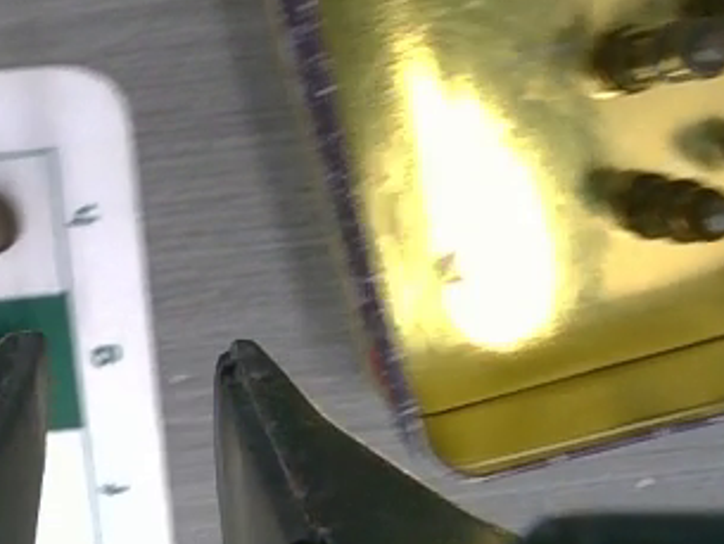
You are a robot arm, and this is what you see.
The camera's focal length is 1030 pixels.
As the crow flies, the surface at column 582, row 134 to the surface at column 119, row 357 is 13.1 cm.
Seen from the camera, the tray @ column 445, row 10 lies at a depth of 26.4 cm.
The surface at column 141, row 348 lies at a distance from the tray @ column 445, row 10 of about 11.5 cm.
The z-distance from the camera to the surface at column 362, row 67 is 26.3 cm.
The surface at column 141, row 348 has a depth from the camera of 26.5 cm.
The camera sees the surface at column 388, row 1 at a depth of 26.1 cm.
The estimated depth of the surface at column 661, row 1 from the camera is 27.4 cm.
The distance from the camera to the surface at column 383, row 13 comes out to 26.2 cm.
